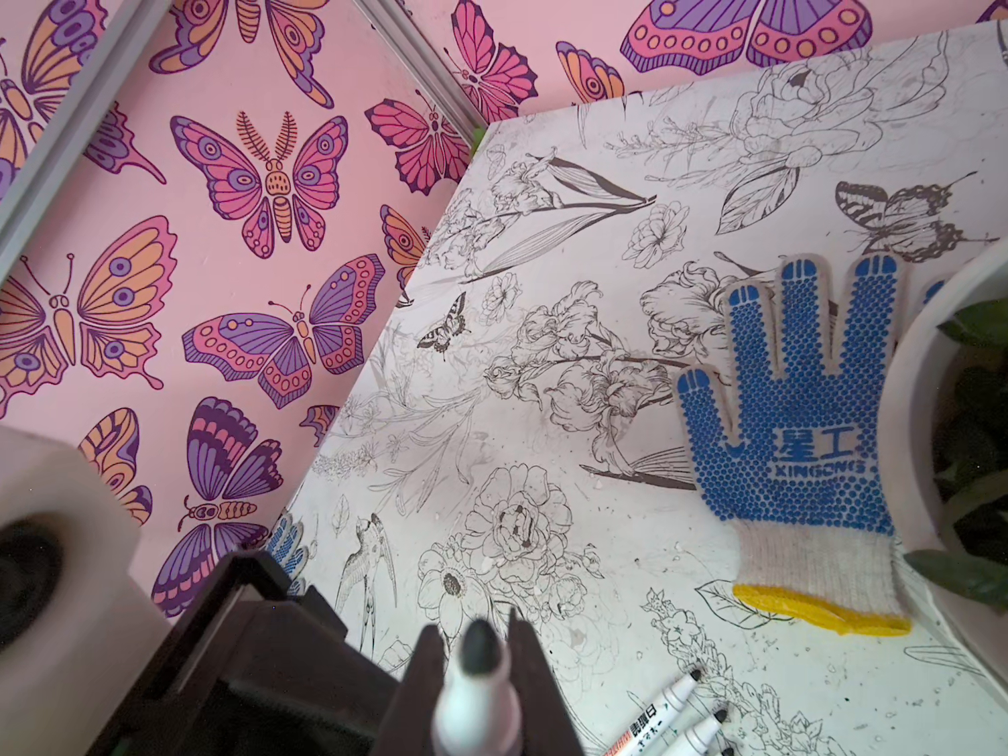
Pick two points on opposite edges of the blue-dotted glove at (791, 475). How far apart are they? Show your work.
Actual span ≈ 21.7 cm
Opposite edges: (788, 262), (794, 616)
Apparent span = √((794 − 788)² + (616 − 262)²) = 354 px
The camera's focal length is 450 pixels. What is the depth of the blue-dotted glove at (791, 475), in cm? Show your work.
Distance = focal length × actual span / apparent span = 450 × 21.7 / 354 = 27.6 cm
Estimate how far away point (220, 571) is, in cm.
13.2
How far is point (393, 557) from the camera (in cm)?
47.4
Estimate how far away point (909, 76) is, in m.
0.322
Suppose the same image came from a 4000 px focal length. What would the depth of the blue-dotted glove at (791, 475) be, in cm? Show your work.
Distance = focal length × actual span / apparent span = 4000 × 21.7 / 354 = 245.2 cm
